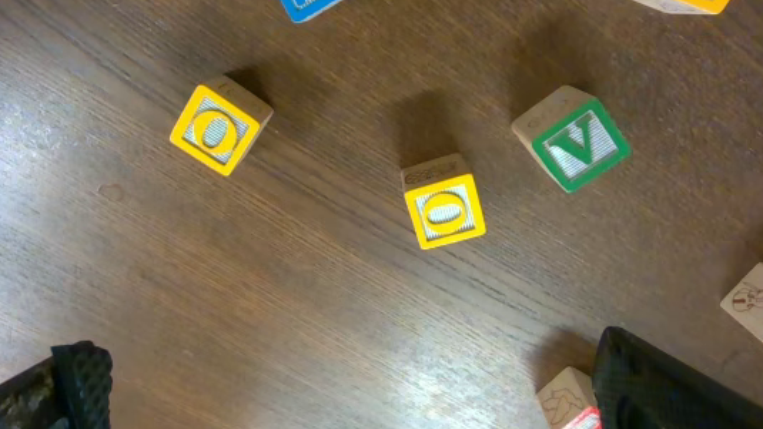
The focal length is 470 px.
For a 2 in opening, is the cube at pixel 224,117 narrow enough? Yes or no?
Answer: yes
